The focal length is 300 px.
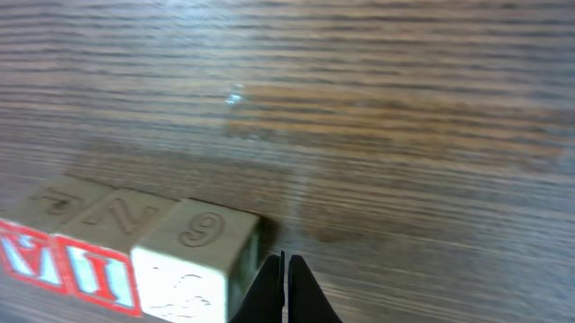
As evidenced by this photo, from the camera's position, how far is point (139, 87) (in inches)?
3.80

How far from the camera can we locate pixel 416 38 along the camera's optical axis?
0.072m

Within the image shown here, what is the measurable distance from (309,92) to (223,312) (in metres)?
0.068

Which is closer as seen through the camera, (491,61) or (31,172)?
(491,61)

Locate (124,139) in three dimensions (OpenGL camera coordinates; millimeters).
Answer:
(-59, 8, -107)

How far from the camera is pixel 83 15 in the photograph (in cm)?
9.1

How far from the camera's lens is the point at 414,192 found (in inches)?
3.46

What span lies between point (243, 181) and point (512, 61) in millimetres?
81

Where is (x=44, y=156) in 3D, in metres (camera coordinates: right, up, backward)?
(-0.101, 0.002, -0.121)

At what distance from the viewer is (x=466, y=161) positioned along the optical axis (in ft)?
0.265

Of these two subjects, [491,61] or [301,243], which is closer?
[491,61]

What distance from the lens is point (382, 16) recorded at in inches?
2.81

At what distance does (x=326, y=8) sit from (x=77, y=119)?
9.7cm

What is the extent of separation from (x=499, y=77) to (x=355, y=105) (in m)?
0.034

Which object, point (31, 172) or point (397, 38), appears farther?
point (31, 172)

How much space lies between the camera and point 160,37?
0.288 feet

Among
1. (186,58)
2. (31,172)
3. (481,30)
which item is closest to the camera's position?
(481,30)

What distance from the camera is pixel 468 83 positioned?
0.239 feet

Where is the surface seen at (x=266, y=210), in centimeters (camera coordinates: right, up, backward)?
(-0.7, -1.7, -10.4)

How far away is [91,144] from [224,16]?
0.241 ft

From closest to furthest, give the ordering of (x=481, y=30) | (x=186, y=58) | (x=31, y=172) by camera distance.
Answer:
(x=481, y=30) → (x=186, y=58) → (x=31, y=172)

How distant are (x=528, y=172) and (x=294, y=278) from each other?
0.220ft

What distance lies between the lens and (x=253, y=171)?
9.9cm
